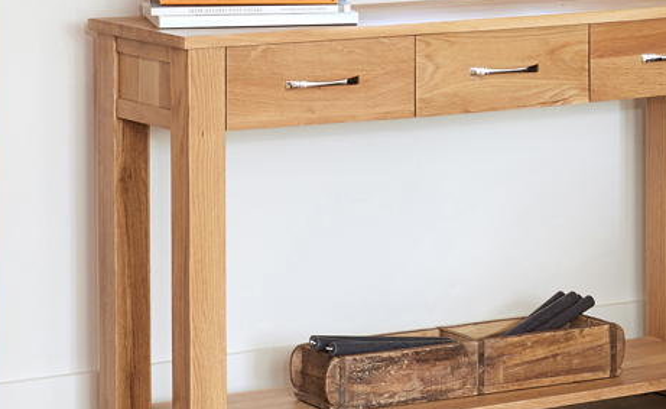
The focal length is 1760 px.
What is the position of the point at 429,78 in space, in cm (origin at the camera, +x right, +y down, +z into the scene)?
(18, -23, 325)

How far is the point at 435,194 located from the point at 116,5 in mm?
819

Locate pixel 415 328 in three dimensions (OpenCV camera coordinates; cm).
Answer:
(18, 27, 380)

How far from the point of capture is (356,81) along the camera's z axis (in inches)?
125

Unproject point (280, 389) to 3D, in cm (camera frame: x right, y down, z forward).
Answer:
(-10, 37, 355)

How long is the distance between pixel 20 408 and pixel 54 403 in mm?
64

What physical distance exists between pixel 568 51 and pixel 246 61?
675 mm

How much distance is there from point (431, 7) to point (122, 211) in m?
0.73

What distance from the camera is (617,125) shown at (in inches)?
156

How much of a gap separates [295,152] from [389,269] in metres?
0.34

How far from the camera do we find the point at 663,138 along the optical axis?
12.7ft

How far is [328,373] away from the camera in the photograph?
330cm

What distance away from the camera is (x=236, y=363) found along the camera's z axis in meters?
3.60

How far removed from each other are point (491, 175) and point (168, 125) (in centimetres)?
96

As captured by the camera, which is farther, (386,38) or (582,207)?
(582,207)

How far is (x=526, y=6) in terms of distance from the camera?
3511 mm

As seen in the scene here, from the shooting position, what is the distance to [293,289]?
3.66 m

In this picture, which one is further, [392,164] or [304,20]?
[392,164]

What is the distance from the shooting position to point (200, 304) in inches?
123

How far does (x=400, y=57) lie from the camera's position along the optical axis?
321 cm

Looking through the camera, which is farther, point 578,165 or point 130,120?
point 578,165
